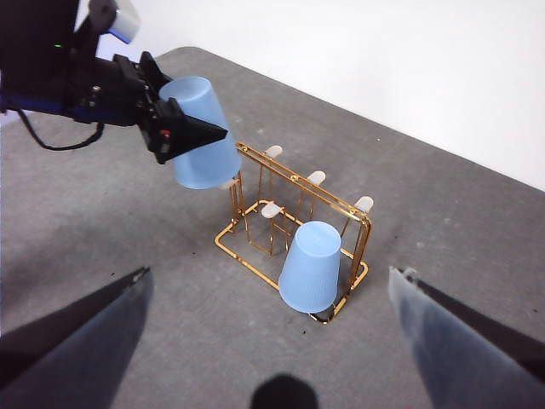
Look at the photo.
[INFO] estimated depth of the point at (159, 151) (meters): 0.386
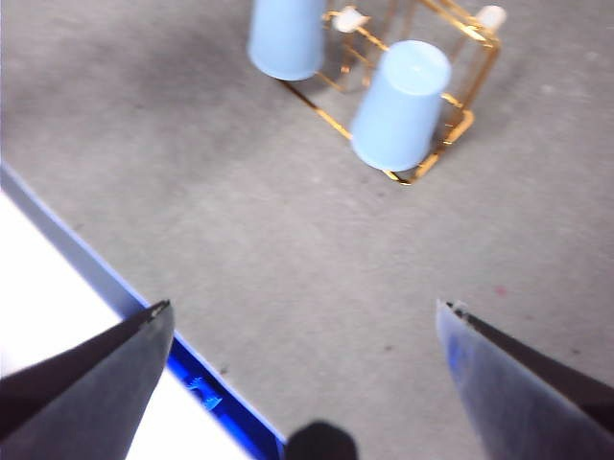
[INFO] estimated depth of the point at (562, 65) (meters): 0.543
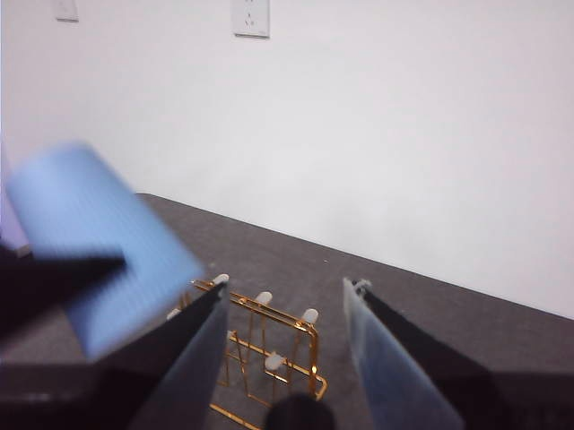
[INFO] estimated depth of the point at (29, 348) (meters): 0.682
